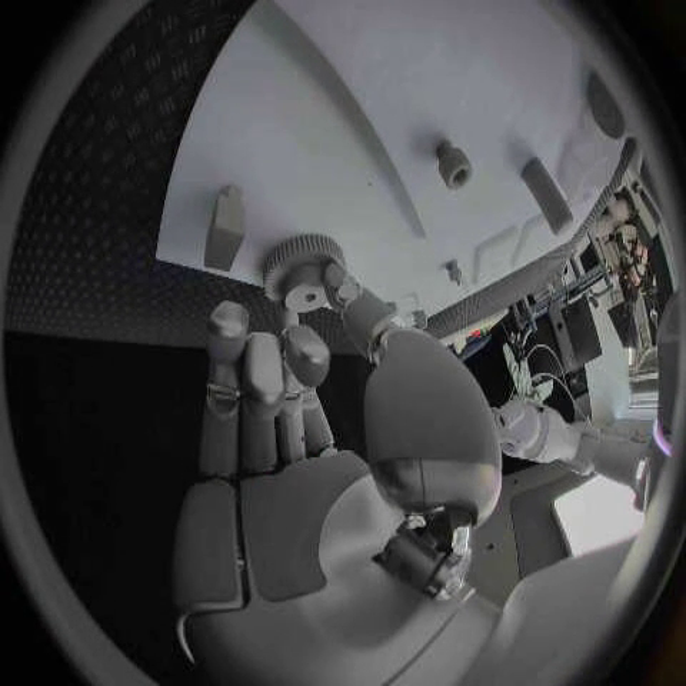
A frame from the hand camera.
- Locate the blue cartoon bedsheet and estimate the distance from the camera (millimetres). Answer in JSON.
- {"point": null, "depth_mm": null}
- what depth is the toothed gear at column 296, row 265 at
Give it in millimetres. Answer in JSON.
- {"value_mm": 114}
